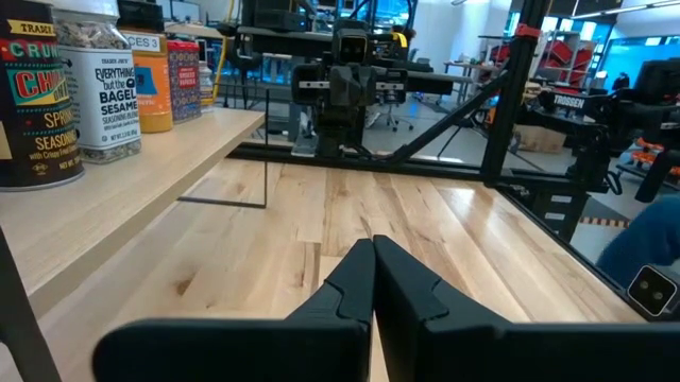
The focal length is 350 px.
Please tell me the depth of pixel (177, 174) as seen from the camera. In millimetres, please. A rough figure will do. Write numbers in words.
Two hundred thirty-seven millimetres
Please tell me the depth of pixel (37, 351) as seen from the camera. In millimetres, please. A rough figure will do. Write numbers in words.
One hundred twenty millimetres
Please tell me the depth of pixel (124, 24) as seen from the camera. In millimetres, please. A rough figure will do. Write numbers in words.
Two hundred eighty-one millimetres
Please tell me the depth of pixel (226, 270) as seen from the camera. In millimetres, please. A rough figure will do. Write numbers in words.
Three hundred eighty-two millimetres
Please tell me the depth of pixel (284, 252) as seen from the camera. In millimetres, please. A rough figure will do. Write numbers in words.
Four hundred twenty-eight millimetres
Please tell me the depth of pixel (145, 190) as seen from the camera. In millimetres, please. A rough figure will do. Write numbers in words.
Two hundred eight millimetres
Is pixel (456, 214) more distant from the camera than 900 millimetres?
No
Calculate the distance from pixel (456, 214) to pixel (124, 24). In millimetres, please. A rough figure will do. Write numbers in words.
Five hundred seventeen millimetres
